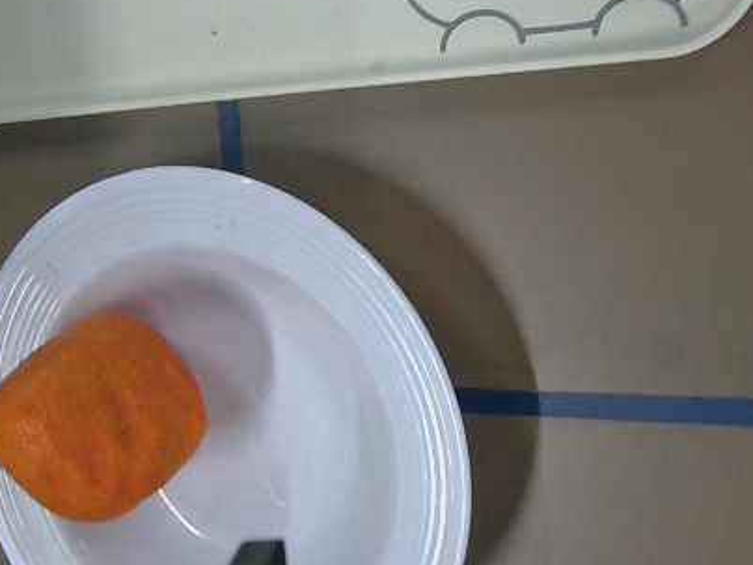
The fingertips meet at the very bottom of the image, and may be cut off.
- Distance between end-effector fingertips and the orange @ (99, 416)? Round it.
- 0.21 m in a straight line.
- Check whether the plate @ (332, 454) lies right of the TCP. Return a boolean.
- false
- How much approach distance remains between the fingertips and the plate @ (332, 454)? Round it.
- That'd be 0.18 m.
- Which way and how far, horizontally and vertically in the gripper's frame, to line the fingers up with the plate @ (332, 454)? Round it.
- It's 0.07 m to the left and 0.04 m down.
